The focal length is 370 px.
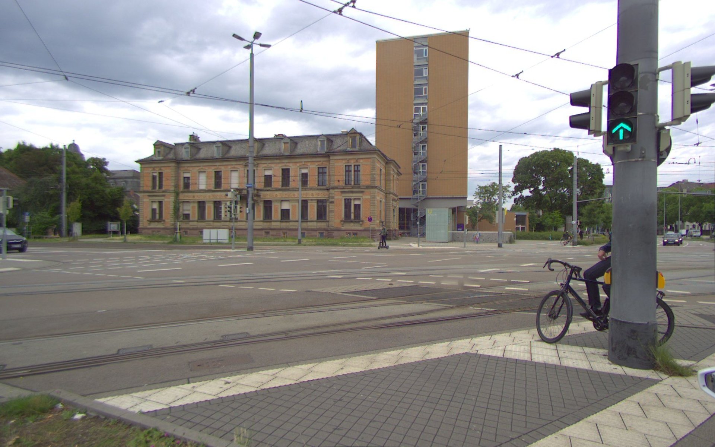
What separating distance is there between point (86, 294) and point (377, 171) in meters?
42.2

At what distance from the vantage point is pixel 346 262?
15.1 metres

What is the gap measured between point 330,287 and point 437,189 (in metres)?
64.6

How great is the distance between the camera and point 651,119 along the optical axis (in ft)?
13.1

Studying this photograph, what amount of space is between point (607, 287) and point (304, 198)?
50.3 metres

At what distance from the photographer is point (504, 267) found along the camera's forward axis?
1413 cm

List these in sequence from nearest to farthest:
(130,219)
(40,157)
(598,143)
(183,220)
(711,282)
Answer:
1. (598,143)
2. (711,282)
3. (183,220)
4. (130,219)
5. (40,157)

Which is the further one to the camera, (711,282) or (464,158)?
(464,158)

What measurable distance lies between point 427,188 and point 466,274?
6088 cm

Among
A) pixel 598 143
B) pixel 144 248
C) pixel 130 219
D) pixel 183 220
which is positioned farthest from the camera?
pixel 130 219

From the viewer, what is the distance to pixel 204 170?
171ft

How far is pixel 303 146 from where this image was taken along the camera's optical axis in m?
49.4

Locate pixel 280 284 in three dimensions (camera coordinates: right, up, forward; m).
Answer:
(-2.06, -1.43, 9.46)

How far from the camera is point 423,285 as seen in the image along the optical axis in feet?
31.2

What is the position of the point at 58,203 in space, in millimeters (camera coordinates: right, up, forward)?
(-43669, 3200, 53100)

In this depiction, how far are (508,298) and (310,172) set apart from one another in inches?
1664

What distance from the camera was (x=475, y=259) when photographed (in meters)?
17.4

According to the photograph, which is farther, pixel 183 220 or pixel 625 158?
pixel 183 220

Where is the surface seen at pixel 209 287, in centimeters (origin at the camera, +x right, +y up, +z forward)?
(-362, -141, 879)

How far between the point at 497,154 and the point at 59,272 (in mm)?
37345

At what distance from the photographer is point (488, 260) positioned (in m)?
17.0

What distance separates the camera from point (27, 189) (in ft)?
177

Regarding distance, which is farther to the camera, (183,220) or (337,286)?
(183,220)
